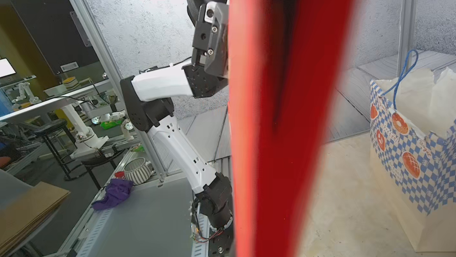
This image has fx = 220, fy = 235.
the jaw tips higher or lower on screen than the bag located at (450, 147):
lower
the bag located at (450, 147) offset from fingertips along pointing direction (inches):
9.2
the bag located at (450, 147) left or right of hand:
right
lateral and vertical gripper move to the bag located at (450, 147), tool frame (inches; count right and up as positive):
(12.9, -4.4)
